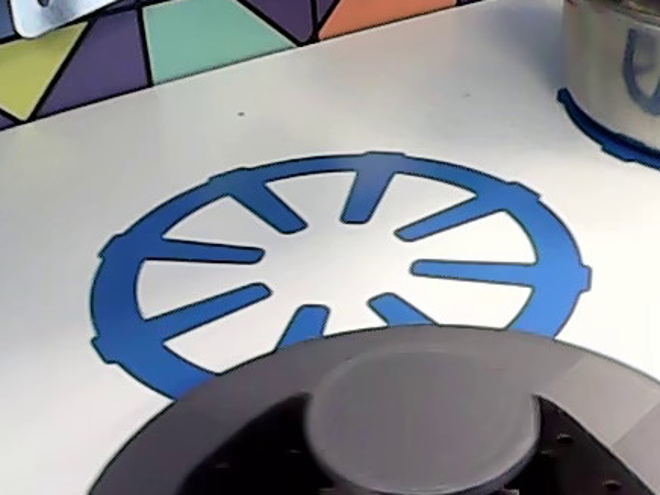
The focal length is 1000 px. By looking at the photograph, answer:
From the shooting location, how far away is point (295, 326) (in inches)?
7.41

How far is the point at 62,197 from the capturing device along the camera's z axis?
0.25 metres

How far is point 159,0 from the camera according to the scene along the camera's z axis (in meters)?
0.30

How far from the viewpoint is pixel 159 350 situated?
0.609ft

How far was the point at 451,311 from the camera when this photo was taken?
0.19 meters

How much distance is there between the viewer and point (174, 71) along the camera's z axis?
31.5cm

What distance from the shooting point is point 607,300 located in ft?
0.62

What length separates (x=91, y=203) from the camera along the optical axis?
0.24 m

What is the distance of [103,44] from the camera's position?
30.0 cm
